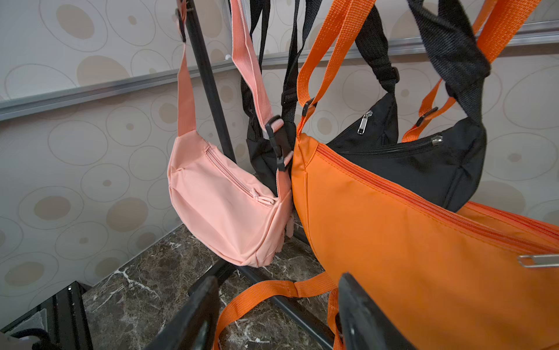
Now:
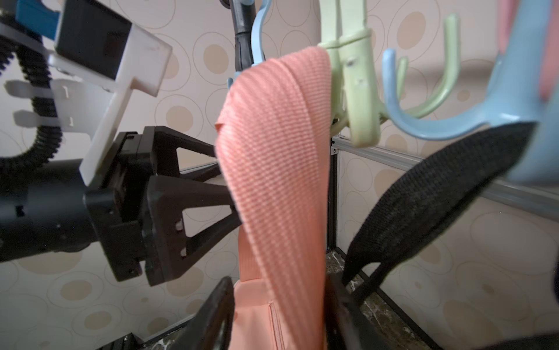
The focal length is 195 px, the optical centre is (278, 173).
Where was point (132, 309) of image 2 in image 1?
[69, 254]
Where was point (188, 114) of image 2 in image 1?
[88, 18]
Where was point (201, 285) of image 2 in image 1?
[147, 217]
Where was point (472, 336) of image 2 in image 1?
hidden
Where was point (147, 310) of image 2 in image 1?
[90, 252]
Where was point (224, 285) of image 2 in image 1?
on the gripper
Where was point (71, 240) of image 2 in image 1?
moved
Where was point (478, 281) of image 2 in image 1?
hidden
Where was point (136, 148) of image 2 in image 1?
out of view
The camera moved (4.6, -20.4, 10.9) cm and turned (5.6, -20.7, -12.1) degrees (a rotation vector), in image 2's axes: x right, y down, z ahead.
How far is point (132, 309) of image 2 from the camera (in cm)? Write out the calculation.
In image 1: (69, 254)
Lens distortion: small, but non-square pixels can throw off triangulation
Estimated depth: about 55.7 cm
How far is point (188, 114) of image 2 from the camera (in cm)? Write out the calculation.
In image 1: (88, 18)
Lens distortion: small, but non-square pixels can throw off triangulation
Estimated depth: about 47.1 cm
